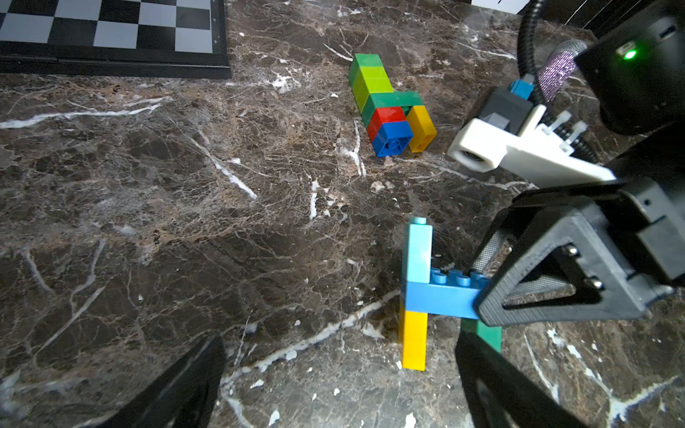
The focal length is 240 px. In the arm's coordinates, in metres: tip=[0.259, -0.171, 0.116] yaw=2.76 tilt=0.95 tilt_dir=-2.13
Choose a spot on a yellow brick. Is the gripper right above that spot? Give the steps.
Yellow brick: pixel (412, 340)
Going straight down, the gripper lands at: (305, 338)
Offset right in the picture: about 0.072 m
Offset up in the picture: about -0.001 m
Picture right, in the arm's axes = (cos(yaw), sin(yaw)) = (cos(2.76), sin(2.76)) = (-0.928, 0.372)
Picture up, in the arm's axes = (-sin(yaw), cos(yaw)) = (-0.372, -0.928)
Move = offset right * picture right + offset up * picture up = 0.072 * (-0.928, 0.372) + (-0.001) * (-0.372, -0.928) = (-0.066, 0.028) m
Goal = tip + move = (0.259, -0.171) + (-0.066, 0.028) = (0.193, -0.143) m
Distance to move = sqrt((-0.066)^2 + 0.028^2) = 0.072 m
Lined up (within 0.02 m)? 0.072 >= 0.02, so no
